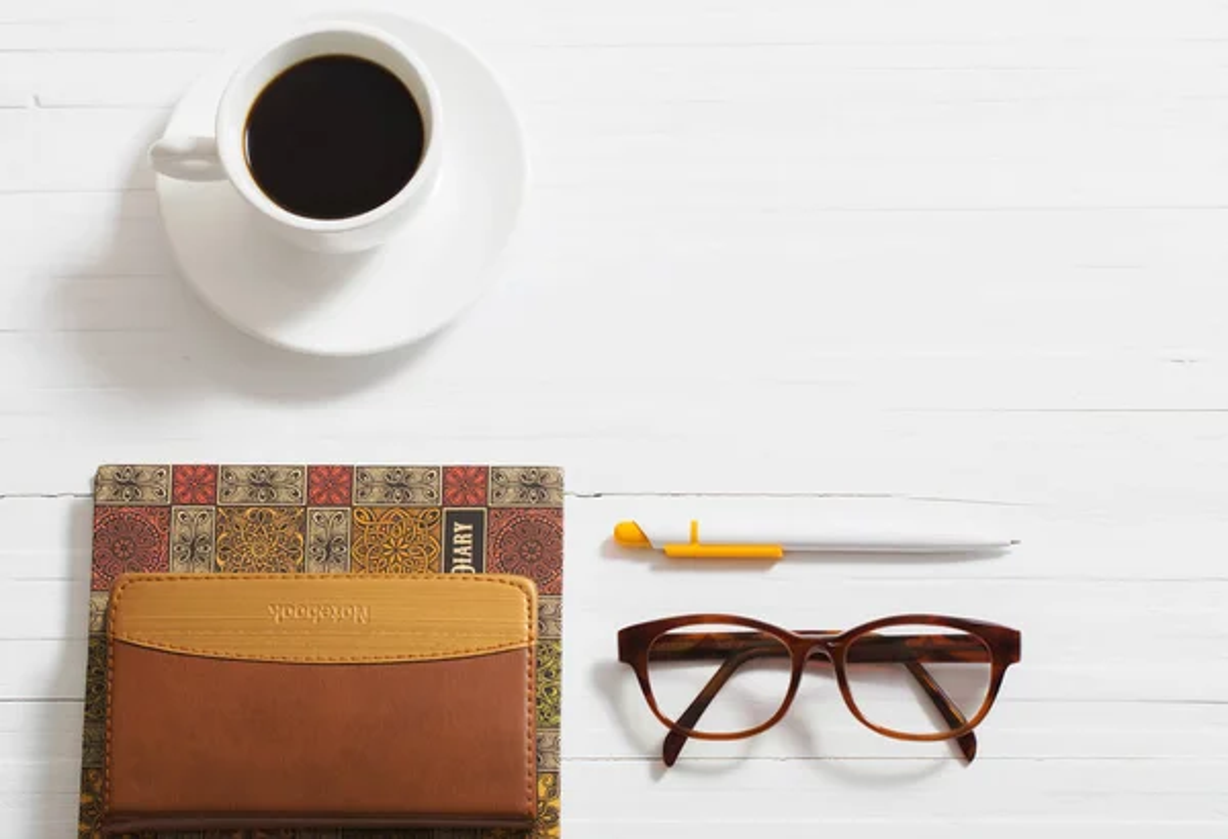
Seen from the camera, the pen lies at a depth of 71 centimetres.
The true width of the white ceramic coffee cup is 8 centimetres.
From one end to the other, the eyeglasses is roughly 14 centimetres.
